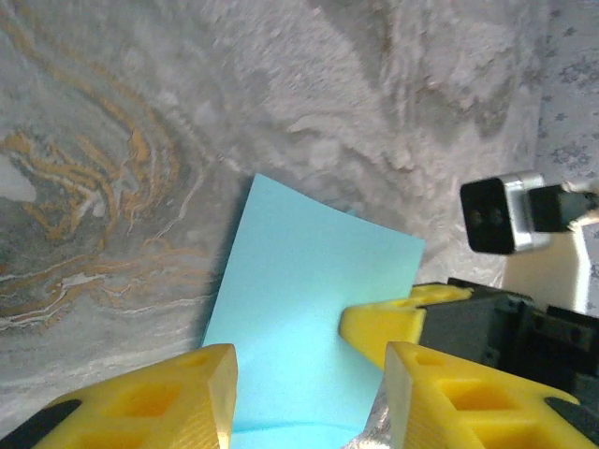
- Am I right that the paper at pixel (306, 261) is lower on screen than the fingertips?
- no
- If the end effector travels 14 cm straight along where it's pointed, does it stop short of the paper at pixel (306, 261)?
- no
